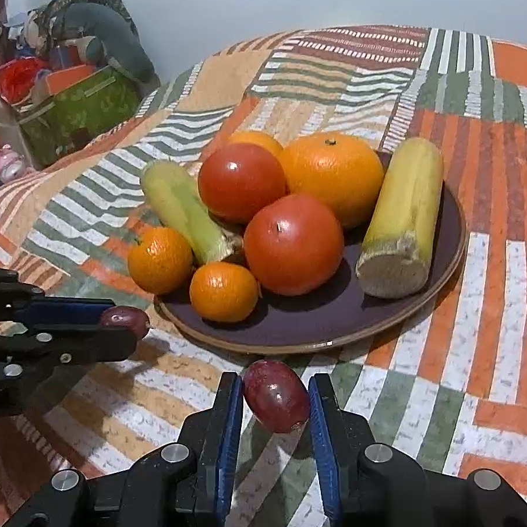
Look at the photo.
As the camera sees it, how much left or right, up or down, and forward or back does the dark red fruit at pixel 273,392 need to travel to get to the dark purple plate at pixel 332,315? Use centimetres.
2.9 right, then 2.1 up, then 6.3 forward
Estimate the width of the dark red fruit at pixel 273,392: is it above 0.82 cm? Write 1 for yes and 0 for no.
1
